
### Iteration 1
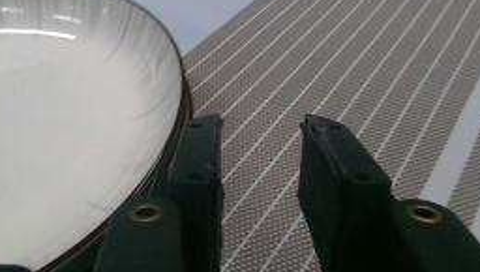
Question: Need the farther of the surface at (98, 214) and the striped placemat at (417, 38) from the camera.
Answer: The striped placemat at (417, 38).


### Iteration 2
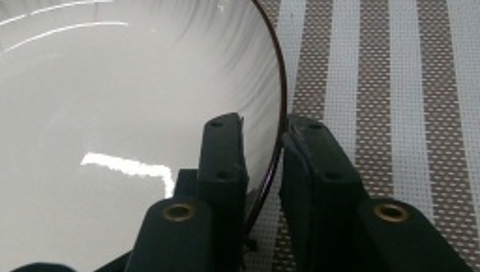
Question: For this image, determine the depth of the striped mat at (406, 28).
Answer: Approximately 159 mm.

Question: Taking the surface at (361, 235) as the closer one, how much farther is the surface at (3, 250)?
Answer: Approximately 61 mm.

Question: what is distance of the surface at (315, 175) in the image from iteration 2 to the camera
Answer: Approximately 76 mm.

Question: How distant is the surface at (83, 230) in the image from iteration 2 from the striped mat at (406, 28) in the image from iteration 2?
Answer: Approximately 138 mm.

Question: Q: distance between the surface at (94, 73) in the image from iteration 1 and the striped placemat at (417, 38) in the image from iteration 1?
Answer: Approximately 193 mm.

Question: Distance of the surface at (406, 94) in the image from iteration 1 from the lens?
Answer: Approximately 221 mm.

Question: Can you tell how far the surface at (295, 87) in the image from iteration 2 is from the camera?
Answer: Approximately 152 mm.

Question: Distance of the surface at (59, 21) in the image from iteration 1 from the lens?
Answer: Approximately 223 mm.

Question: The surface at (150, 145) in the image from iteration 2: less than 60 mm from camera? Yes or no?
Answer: No.

